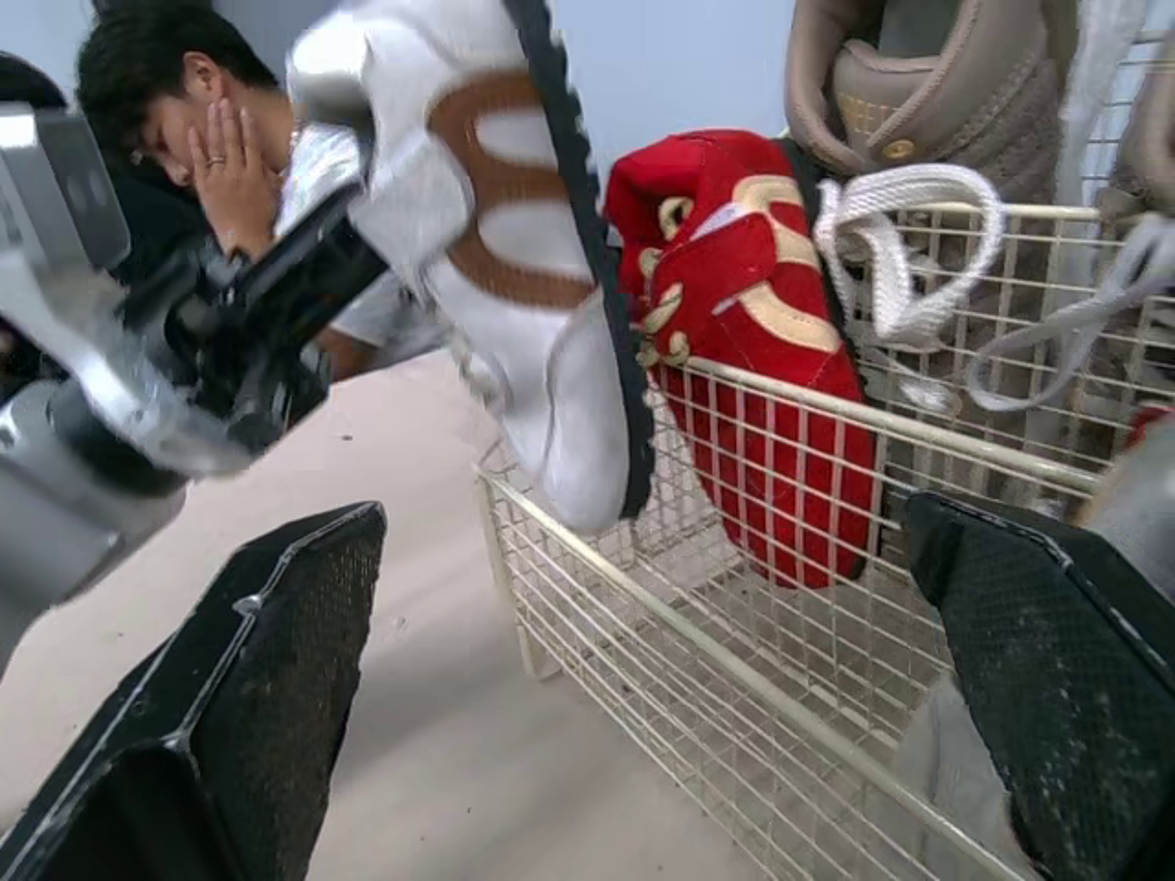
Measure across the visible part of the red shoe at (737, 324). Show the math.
Actual size ≈ 15.4 cm
Opposite edges: (680, 136), (817, 585)
Apparent size = sqrt((817 - 680)^2 + (585 - 136)^2) = 469 px
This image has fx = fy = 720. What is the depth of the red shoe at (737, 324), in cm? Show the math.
Distance from the camera = focal length * actual size / apparent size = 720 * 15.4 / 469 = 23.6 cm
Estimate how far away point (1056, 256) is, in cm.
19.1
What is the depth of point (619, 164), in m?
0.247
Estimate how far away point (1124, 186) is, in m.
0.175
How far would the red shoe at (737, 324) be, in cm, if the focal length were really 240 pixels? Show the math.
Distance from the camera = focal length * actual size / apparent size = 240 * 15.4 / 469 = 7.9 cm
